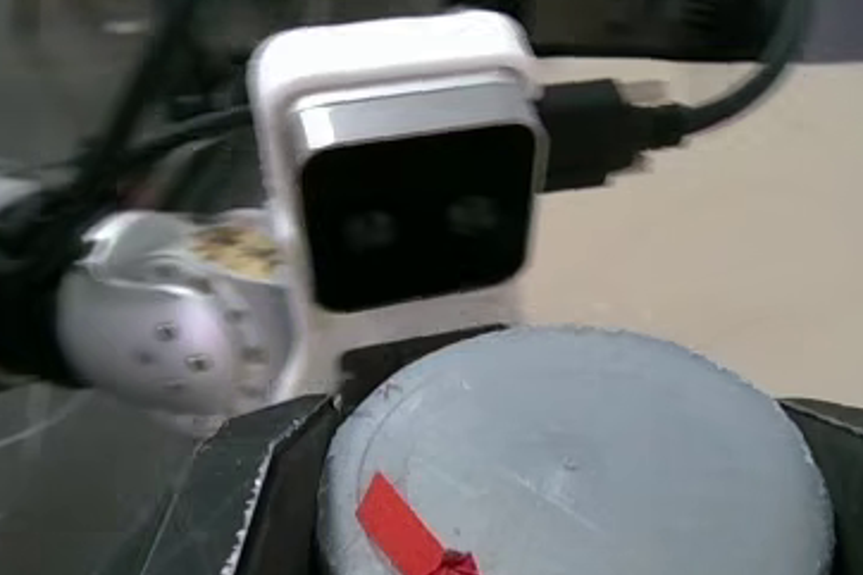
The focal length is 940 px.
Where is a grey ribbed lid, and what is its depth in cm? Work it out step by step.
Position in the image: (632, 497)
Opposite edges: (320, 545), (830, 545)
Size in pixels = 830 − 320 = 510 px
Actual size ≈ 4.4 cm
Depth = focal length × actual size / size in pixels = 940 × 4.4 / 510 = 8.1 cm
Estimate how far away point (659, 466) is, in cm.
8.6
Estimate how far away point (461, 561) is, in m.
0.077
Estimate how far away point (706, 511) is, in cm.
8.2
